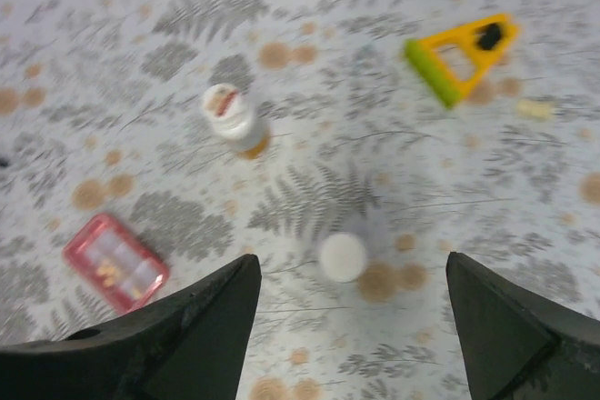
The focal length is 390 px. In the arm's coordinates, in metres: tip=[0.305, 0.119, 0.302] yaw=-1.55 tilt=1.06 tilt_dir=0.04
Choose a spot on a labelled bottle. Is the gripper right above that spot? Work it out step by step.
Labelled bottle: at (236, 124)
Where the gripper would land: (368, 280)
Error right in the picture ≈ -0.127 m
Error up in the picture ≈ 0.152 m
Picture right, in the arm's axes = (cos(yaw), sin(yaw)) = (cos(-1.55), sin(-1.55)) = (0.021, -1.000)
Picture up, in the arm's axes = (-sin(yaw), cos(yaw)) = (1.000, 0.021)
Move = error right * picture right + error up * picture up = -0.127 * (0.021, -1.000) + 0.152 * (1.000, 0.021) = (0.149, 0.130) m
New position = tip + move = (0.305, 0.119) + (0.149, 0.130) = (0.454, 0.249) m
Length of the move = sqrt(0.149^2 + 0.130^2) = 0.198 m
Lined up (within 0.02 m)? 0.198 >= 0.02, so no
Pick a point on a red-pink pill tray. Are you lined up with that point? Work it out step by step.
Red-pink pill tray: at (122, 268)
Where the gripper would land: (368, 280)
Error right in the picture ≈ -0.285 m
Error up in the picture ≈ 0.014 m
Picture right, in the arm's axes = (cos(yaw), sin(yaw)) = (cos(-1.55), sin(-1.55)) = (0.021, -1.000)
Picture up, in the arm's axes = (-sin(yaw), cos(yaw)) = (1.000, 0.021)
Move = error right * picture right + error up * picture up = -0.285 * (0.021, -1.000) + 0.014 * (1.000, 0.021) = (0.008, 0.285) m
New position = tip + move = (0.305, 0.119) + (0.008, 0.285) = (0.313, 0.404) m
Length of the move = sqrt(0.008^2 + 0.285^2) = 0.285 m
Lined up (within 0.02 m)? 0.285 >= 0.02, so no
